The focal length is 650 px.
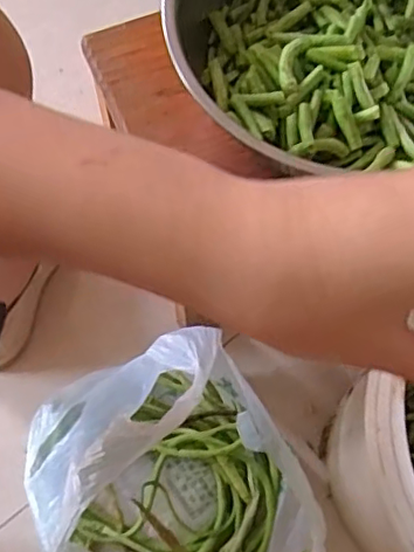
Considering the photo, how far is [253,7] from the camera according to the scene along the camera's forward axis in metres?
0.482

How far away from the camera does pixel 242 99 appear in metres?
0.431

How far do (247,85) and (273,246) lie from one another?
0.278 m

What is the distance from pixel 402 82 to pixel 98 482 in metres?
0.369

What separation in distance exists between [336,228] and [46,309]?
591 millimetres

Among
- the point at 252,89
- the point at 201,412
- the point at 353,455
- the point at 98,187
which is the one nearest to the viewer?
the point at 98,187

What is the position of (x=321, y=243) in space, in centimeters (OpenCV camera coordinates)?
(3.3, -0.9, 18.9)

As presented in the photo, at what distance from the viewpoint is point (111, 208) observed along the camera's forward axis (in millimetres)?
192

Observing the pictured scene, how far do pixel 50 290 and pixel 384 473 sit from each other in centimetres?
43.6

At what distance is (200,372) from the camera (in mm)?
509

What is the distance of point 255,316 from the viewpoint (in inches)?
7.63

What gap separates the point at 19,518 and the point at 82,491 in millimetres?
198

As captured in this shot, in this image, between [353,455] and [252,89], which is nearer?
[252,89]

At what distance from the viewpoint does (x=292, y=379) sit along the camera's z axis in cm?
71.2

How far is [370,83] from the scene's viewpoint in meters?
0.447

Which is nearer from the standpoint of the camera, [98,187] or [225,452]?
[98,187]

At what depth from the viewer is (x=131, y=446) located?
47.9 cm

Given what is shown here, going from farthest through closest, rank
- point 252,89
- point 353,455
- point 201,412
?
point 201,412
point 353,455
point 252,89

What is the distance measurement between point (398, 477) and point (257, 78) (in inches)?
10.67

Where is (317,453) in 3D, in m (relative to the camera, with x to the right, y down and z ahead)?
(0.114, 0.182, 0.671)

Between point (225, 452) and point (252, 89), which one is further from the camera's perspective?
point (225, 452)

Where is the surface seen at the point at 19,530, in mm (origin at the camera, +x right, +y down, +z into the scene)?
(-187, 253, 655)

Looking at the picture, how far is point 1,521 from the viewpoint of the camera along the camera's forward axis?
65.6 cm
